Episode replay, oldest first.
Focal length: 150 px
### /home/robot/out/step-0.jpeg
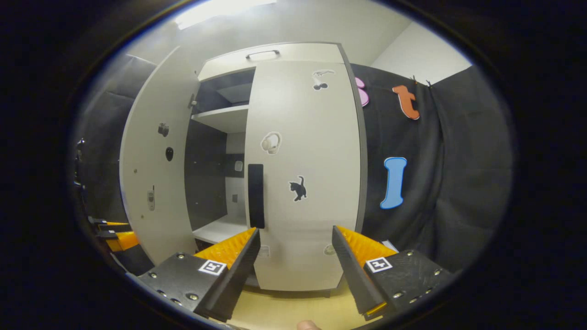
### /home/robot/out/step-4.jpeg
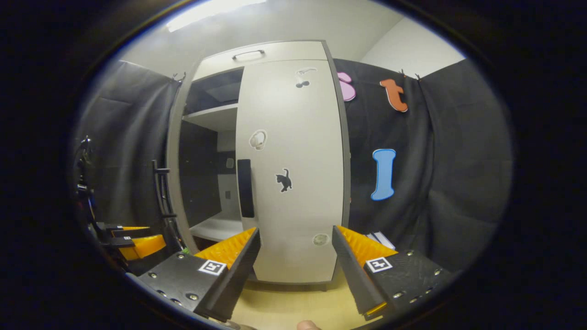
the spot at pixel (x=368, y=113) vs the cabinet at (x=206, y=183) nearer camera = the cabinet at (x=206, y=183)
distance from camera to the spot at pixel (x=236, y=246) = 104 mm
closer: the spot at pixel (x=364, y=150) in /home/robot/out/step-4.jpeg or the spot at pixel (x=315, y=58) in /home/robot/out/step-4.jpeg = the spot at pixel (x=315, y=58) in /home/robot/out/step-4.jpeg
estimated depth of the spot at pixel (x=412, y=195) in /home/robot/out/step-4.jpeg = 677 mm
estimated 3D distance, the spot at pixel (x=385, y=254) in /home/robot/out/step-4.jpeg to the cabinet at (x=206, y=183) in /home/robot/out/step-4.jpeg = 631 mm
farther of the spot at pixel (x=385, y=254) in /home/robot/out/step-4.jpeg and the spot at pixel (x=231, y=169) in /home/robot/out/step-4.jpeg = the spot at pixel (x=231, y=169) in /home/robot/out/step-4.jpeg
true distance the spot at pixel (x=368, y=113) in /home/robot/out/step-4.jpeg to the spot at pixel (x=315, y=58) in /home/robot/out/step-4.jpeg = 500 mm
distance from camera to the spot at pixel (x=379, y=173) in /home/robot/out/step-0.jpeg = 668 mm
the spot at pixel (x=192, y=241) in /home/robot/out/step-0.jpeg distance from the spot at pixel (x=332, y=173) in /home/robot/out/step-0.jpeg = 499 mm
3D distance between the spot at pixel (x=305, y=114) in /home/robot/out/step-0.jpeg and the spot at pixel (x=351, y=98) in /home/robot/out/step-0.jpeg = 117 mm
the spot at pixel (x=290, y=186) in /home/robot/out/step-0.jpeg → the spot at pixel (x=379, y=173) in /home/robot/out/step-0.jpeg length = 596 mm
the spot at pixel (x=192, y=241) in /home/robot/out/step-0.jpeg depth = 346 mm
